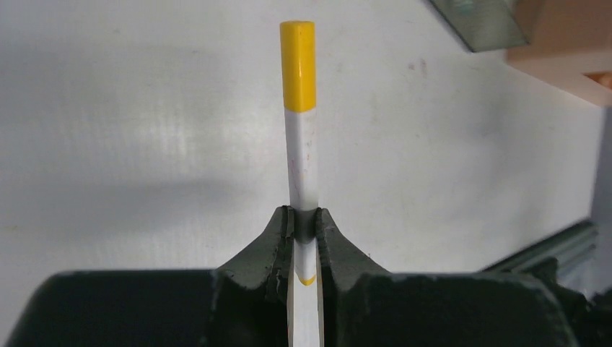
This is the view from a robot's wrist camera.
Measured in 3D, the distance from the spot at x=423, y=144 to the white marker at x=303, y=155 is 0.202 m.
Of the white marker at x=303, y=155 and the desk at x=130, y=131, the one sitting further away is the desk.
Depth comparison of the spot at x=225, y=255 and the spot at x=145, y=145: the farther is the spot at x=225, y=255.
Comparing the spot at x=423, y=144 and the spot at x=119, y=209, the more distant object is the spot at x=423, y=144.
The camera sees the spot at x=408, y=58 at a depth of 0.266 m.
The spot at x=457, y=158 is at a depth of 0.327 m.
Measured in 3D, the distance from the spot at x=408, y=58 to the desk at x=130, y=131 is 0.219 m.
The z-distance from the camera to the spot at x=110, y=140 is 0.162 m.
